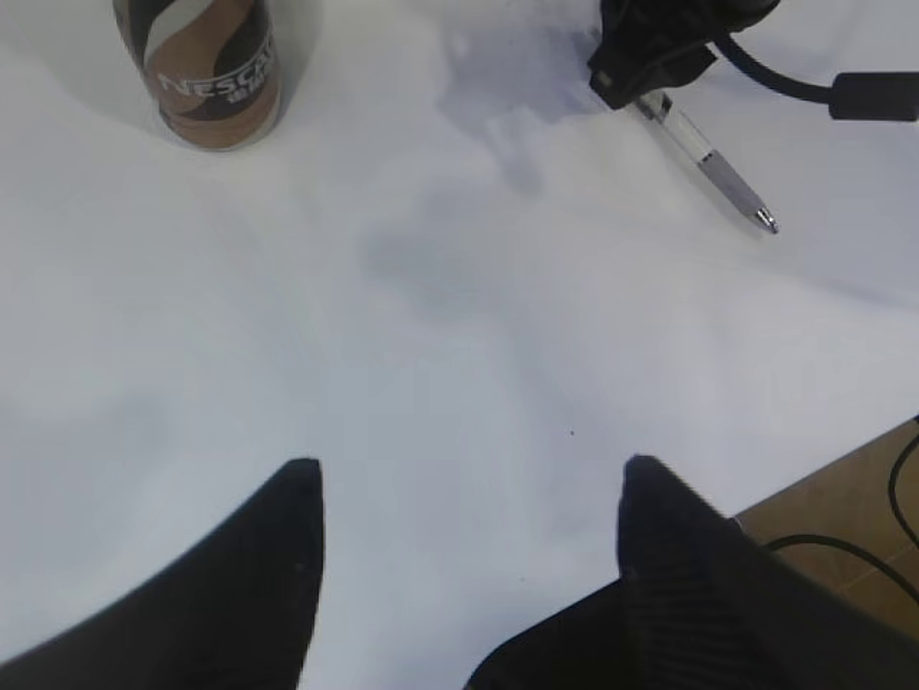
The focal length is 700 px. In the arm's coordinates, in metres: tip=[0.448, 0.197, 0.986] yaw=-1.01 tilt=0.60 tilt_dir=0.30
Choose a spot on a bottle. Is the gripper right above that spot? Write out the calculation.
Bottle: at (203, 53)
Going straight down, the gripper lands at: (384, 483)
Offset right in the image ≈ -0.078 m
Offset up in the image ≈ 0.158 m
Image right, in the arm's axes = (cos(yaw), sin(yaw)) = (cos(-1.01), sin(-1.01)) = (0.532, -0.847)
Image up, in the arm's axes = (-sin(yaw), cos(yaw)) = (0.847, 0.532)
Move = offset right × image right + offset up × image up = -0.078 × (0.532, -0.847) + 0.158 × (0.847, 0.532) = (0.092, 0.150) m
New position = tip + move = (0.448, 0.197) + (0.092, 0.150) = (0.540, 0.347) m
Length of the move = √(0.092² + 0.150²) = 0.176 m
Lined up (within 0.02 m)? 0.176 ≥ 0.02, so no
